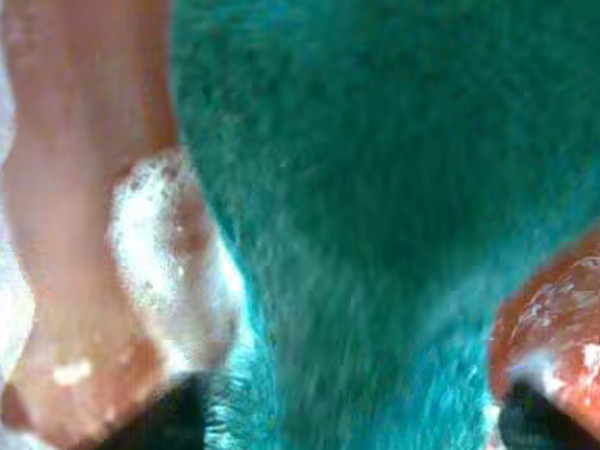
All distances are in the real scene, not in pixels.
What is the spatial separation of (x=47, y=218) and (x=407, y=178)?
2.44 inches

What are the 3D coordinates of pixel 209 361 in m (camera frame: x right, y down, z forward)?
(-0.017, 0.025, 0.096)

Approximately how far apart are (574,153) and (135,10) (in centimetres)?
6.9

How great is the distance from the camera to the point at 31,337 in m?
0.103

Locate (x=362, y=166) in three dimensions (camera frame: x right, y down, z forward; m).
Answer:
(0.010, -0.009, 0.079)

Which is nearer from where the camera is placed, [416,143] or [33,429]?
[416,143]

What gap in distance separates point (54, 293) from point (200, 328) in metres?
0.028

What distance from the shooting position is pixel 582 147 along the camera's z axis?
0.074 metres

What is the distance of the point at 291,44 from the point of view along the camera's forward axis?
7.4 centimetres

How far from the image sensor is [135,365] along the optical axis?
4.01 inches

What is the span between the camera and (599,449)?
61 millimetres

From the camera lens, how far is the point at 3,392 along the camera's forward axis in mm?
109

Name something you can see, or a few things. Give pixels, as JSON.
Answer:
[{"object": "green sponge", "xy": [429, 207]}]

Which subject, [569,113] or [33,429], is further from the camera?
[33,429]

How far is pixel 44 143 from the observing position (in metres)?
0.085

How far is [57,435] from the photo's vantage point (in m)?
0.112

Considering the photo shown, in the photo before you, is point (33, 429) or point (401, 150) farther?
point (33, 429)
